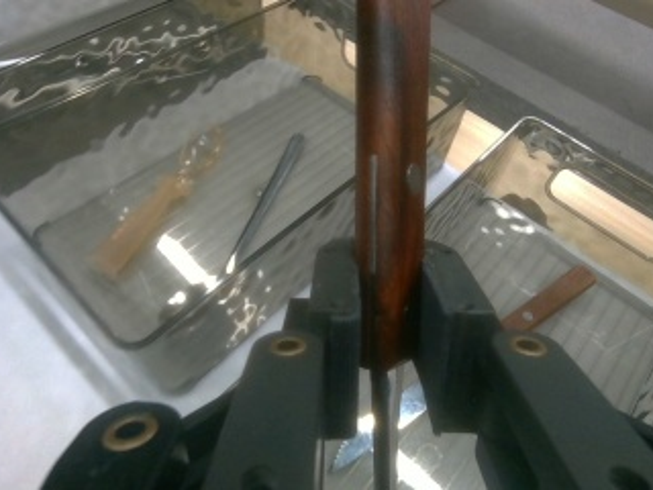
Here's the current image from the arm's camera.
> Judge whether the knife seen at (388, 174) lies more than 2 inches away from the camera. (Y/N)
Y.
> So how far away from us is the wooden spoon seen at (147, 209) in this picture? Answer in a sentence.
That's 11.4 inches.
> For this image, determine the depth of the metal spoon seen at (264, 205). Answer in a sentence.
It's about 12.2 inches away.
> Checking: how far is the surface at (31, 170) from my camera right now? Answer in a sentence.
I'd say 10.2 inches.
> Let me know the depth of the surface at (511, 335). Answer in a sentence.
The depth is 2.7 inches.
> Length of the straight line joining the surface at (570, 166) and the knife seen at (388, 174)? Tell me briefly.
About 9.5 inches, straight-line.
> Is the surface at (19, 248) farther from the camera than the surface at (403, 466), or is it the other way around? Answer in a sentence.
The surface at (19, 248) lies farther out.
